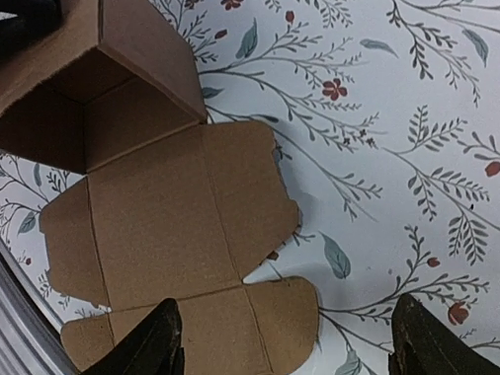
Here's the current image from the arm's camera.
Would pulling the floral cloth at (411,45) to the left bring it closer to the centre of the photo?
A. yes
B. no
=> A. yes
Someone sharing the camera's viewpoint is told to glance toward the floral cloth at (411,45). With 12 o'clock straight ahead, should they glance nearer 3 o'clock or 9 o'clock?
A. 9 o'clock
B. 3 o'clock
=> B. 3 o'clock
